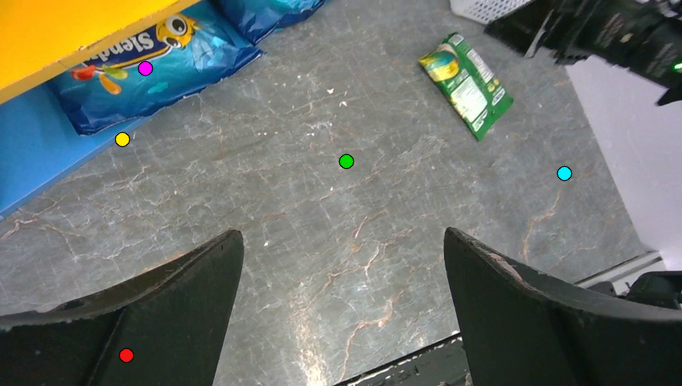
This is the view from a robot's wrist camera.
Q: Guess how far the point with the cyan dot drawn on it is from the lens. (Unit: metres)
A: Approximately 0.644 metres.
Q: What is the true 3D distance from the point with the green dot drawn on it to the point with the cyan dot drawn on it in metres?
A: I'd say 0.452 metres.
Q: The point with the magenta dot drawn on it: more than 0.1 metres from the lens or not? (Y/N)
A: Y
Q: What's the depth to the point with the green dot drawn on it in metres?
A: Roughly 0.451 metres from the viewpoint.
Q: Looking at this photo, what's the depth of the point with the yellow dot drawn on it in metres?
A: The camera is 0.347 metres from the point with the yellow dot drawn on it.
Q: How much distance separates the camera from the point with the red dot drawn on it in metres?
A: 0.070 metres from the camera.
